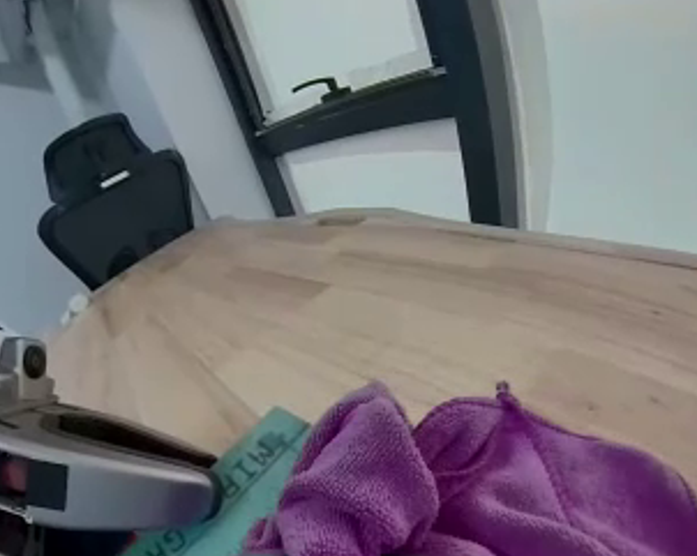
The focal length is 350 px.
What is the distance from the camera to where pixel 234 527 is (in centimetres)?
11.7

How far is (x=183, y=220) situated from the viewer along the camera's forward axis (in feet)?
3.983

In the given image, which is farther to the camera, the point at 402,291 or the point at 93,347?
the point at 93,347

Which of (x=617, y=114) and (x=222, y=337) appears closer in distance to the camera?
(x=222, y=337)

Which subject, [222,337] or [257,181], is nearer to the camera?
[222,337]

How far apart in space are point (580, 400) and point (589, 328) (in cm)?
6.6

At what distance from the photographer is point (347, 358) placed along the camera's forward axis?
253 mm

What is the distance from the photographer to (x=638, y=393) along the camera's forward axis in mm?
148

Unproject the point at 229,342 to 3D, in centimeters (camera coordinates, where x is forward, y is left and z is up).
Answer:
(34.0, 12.0, -6.1)

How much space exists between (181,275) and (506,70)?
0.729 m

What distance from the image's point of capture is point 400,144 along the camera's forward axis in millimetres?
873

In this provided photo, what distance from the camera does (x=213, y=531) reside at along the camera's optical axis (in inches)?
4.60

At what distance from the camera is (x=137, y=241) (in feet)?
3.572

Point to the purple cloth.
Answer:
(566,494)

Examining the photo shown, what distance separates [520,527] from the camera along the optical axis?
92 mm

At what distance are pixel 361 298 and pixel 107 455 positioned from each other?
0.812 ft

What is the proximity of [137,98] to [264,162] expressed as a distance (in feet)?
1.732

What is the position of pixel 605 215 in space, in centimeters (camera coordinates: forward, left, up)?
(61.3, -49.5, 14.9)
